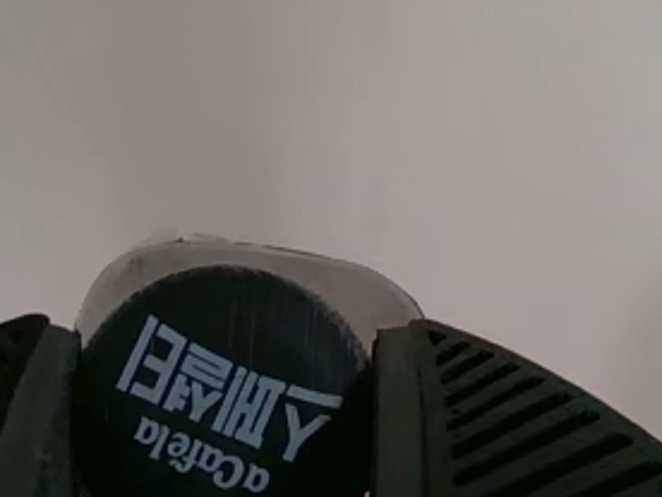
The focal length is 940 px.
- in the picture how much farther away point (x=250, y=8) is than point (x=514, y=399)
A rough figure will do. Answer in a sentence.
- From the viewpoint, point (x=250, y=8) is farther than point (x=514, y=399) by approximately 26 cm.
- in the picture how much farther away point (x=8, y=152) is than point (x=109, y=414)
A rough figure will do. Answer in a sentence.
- From the viewpoint, point (x=8, y=152) is farther than point (x=109, y=414) by approximately 23 cm.
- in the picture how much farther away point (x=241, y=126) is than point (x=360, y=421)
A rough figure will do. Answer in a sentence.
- From the viewpoint, point (x=241, y=126) is farther than point (x=360, y=421) by approximately 23 cm.
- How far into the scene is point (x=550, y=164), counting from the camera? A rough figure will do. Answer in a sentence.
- Measured from the camera, point (x=550, y=164) is 35 cm away.
